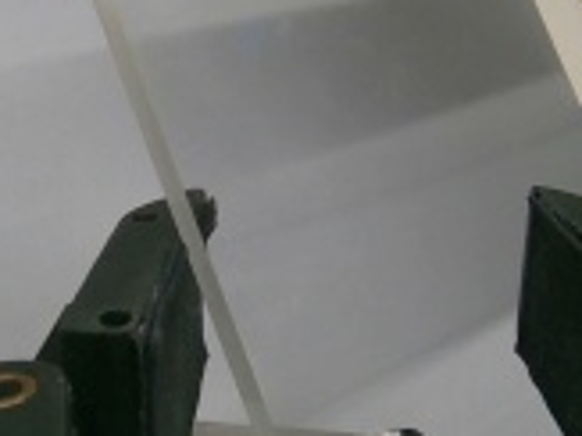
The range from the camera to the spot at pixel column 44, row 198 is 17.2 centimetres.
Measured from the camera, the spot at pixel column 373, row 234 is 19.0 centimetres away.
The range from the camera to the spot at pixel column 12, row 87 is 19.0 centimetres.
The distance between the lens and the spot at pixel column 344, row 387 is 16.7 centimetres.
